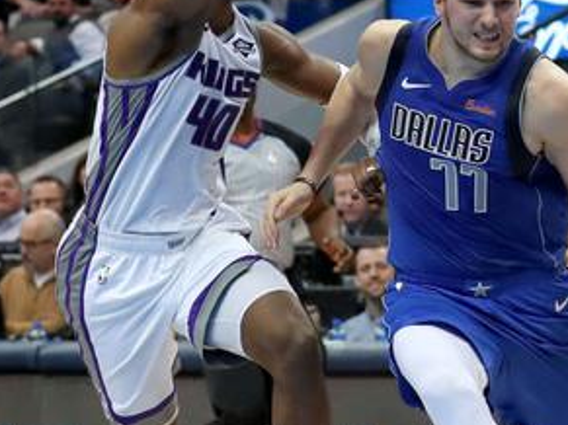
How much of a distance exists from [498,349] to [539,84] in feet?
2.50

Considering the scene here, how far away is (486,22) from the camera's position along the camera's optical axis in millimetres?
6842

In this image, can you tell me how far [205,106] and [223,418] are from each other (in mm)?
3474

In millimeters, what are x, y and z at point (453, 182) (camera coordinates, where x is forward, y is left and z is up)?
(6999, -482, 86)

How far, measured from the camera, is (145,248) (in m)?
7.20

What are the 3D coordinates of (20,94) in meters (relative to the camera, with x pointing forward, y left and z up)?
(16.39, 1.74, 0.78)

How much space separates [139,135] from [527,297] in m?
1.22

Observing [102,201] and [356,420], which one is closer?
[102,201]

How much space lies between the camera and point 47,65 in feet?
54.2

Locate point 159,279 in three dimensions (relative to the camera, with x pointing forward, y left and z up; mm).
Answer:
(7146, 360, -194)

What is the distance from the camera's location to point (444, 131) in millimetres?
6981

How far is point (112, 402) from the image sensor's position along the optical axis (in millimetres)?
7227

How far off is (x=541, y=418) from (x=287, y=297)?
81 cm

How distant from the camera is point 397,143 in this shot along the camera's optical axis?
23.3 feet

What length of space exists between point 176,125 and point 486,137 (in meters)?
0.92

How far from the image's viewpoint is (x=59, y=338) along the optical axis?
12280mm

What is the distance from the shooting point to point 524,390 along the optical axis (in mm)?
7064

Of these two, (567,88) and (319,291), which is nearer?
(567,88)

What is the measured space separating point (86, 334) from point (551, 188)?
4.68 feet

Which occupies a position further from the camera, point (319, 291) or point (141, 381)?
point (319, 291)

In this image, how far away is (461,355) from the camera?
6.84m
